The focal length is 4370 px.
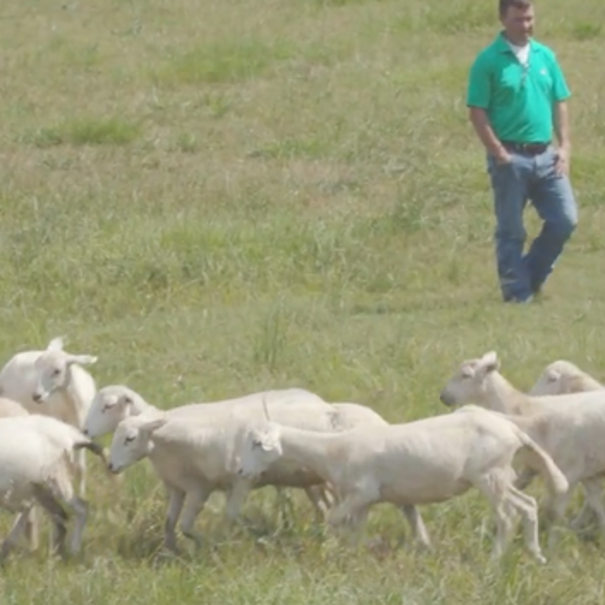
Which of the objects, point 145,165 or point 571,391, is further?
point 145,165

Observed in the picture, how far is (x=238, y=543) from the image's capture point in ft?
58.9

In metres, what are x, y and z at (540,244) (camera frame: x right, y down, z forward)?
(1.44, -0.35, 26.43)

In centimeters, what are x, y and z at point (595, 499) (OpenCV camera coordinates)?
(124, 83, 1853)

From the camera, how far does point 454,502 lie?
62.3 ft

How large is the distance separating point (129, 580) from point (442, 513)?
7.64 feet

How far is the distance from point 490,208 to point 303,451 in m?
12.9

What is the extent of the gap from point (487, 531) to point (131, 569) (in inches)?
61.5

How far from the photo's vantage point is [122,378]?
76.9 ft

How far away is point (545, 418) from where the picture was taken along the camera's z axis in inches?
728

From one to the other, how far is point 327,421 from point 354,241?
10056 millimetres

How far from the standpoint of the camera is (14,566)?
58.1 feet

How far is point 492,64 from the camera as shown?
85.6ft

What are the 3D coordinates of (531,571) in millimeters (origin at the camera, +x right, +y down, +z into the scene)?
(873, 1023, 16625)

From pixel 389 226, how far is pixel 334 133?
5922 mm

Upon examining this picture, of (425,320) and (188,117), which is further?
(188,117)

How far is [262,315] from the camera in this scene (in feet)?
84.2

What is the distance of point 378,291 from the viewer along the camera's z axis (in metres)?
27.4

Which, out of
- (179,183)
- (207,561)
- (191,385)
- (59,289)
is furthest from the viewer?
(179,183)

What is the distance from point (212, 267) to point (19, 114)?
33.6 feet

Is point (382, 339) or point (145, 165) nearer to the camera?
point (382, 339)

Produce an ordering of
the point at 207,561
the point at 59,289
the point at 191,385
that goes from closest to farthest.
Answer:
the point at 207,561
the point at 191,385
the point at 59,289

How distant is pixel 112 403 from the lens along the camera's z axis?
19.5 meters
